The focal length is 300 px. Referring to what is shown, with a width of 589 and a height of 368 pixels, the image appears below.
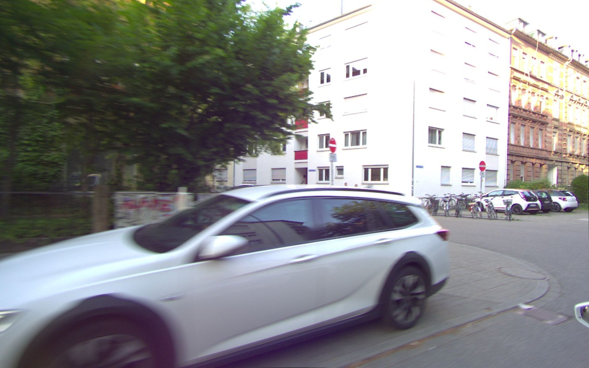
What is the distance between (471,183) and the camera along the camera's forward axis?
2547 centimetres

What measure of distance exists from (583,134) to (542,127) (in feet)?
36.7

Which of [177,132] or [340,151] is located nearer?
[177,132]

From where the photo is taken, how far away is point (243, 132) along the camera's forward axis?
7730 mm

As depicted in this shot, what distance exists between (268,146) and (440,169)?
1679 cm

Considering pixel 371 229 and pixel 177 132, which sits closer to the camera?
pixel 371 229

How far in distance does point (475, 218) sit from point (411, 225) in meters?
12.2

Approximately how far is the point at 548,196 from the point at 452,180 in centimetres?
615

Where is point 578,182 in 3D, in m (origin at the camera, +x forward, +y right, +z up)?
(23.28, 21.68, 0.32)

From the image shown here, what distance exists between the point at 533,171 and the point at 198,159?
1429 inches

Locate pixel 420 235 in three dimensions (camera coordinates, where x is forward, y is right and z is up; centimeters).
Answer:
(346, 142, -55)

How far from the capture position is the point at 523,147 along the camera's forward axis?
1183 inches

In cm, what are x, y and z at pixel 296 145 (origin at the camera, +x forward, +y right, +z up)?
(2902, -2, 373)

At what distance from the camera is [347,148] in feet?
81.7

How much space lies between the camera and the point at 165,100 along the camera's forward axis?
6.26 m

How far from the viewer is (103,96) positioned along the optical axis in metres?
5.99

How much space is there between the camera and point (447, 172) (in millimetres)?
23924

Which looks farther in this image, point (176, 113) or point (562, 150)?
point (562, 150)

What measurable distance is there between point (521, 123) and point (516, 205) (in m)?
17.6

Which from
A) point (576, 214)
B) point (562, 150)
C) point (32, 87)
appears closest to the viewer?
point (32, 87)

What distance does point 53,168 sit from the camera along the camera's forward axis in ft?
36.7

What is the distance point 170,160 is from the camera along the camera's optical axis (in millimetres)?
6983

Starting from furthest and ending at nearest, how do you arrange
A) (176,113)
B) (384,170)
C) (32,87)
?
(384,170) > (32,87) > (176,113)
